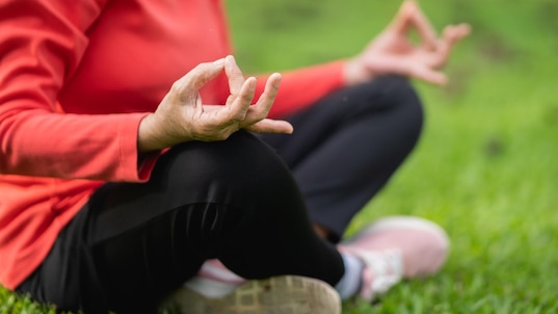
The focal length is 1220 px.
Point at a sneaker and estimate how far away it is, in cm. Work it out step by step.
Pixel: (397, 252)
Opposite edges: (342, 251), (447, 236)
Span in pixels = sqrt((447 - 342)^2 + (251 - 236)^2) = 106 px
Actual span: about 14.4 cm
Distance = focal length * actual span / span in pixels = 1220 * 14.4 / 106 = 165.7 cm
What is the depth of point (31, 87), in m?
1.304
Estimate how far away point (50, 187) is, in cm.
140.0
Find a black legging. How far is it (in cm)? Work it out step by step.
Pixel: (233, 206)
Opposite edges: (21, 290), (420, 122)
Span in pixels = sqrt((420 - 21)^2 + (290 - 122)^2) = 433 px
Actual span: about 48.9 cm
Distance = focal length * actual span / span in pixels = 1220 * 48.9 / 433 = 137.8 cm
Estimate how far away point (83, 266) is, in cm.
138.5
